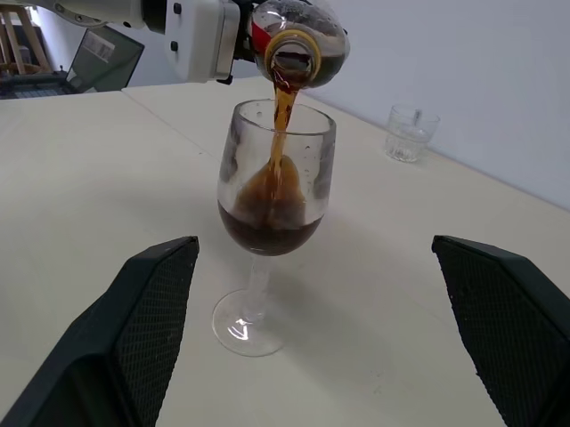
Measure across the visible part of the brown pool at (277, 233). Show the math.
Actual size ≈ 5.4 cm
Endpoints: (225, 226), (308, 238)
Apparent size = √((308 − 225)² + (238 − 226)²) = 84 px
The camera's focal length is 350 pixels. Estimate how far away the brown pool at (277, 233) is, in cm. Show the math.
Distance from the camera = focal length × actual size / apparent size = 350 × 5.4 / 84 = 22.5 cm
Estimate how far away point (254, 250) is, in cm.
22.4
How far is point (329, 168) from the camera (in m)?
0.210
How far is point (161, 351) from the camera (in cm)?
7.4
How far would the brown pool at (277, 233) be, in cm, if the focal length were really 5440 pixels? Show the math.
Distance from the camera = focal length × actual size / apparent size = 5440 × 5.4 / 84 = 349.7 cm
